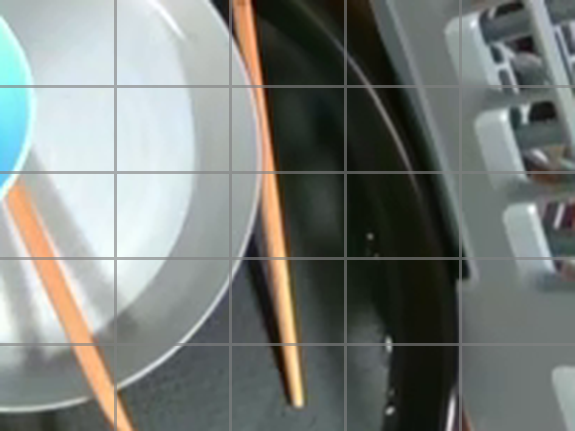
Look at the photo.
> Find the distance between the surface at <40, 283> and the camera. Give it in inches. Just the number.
13.4
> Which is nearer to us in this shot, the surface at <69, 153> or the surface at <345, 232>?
surface at <69, 153>
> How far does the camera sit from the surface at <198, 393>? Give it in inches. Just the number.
14.7
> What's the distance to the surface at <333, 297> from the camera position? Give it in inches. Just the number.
16.1
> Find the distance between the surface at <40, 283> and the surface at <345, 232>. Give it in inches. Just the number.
5.5
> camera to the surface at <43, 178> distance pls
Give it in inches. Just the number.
13.5
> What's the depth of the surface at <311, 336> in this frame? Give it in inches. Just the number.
15.8
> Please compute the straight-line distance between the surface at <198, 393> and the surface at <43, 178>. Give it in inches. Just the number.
4.2
